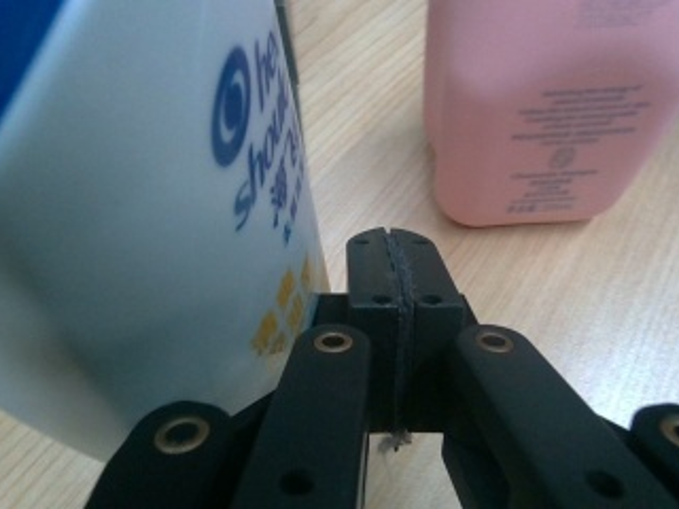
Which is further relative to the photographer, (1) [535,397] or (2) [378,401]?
(2) [378,401]

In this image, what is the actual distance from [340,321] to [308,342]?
0.051ft

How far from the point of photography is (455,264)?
169mm

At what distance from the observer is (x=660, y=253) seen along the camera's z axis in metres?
0.164

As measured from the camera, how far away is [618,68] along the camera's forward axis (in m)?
0.112

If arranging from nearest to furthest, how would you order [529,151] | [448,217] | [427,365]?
[427,365], [529,151], [448,217]

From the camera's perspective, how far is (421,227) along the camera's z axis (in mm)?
179

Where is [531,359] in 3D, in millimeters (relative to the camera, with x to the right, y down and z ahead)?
(29, 16, 69)

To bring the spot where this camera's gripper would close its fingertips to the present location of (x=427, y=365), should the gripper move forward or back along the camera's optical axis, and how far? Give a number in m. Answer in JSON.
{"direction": "back", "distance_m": 0.032}

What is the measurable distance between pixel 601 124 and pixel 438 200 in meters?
0.059

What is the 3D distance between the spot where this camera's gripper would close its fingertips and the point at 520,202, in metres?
0.071

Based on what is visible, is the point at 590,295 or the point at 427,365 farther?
the point at 590,295

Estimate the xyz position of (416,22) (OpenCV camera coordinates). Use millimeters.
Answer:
(43, -128, 252)

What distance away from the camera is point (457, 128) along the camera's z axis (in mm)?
133

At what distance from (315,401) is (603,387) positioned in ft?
0.390

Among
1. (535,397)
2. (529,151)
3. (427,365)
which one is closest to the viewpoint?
(535,397)

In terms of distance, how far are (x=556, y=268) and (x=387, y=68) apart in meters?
0.131

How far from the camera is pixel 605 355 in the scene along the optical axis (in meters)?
0.146

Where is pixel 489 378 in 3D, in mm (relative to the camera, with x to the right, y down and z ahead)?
(21, 17, 64)

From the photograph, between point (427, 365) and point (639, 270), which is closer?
point (427, 365)

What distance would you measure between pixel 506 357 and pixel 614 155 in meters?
0.099

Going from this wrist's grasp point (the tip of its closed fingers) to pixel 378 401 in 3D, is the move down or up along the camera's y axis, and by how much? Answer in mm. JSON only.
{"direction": "down", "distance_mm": 19}

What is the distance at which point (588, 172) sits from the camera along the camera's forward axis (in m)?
0.143

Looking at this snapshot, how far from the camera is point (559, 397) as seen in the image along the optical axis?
61 millimetres

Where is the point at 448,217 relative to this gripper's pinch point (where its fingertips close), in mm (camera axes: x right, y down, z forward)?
(32, -22, 67)

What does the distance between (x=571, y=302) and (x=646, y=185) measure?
0.065 meters

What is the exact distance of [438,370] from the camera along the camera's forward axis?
0.081 m
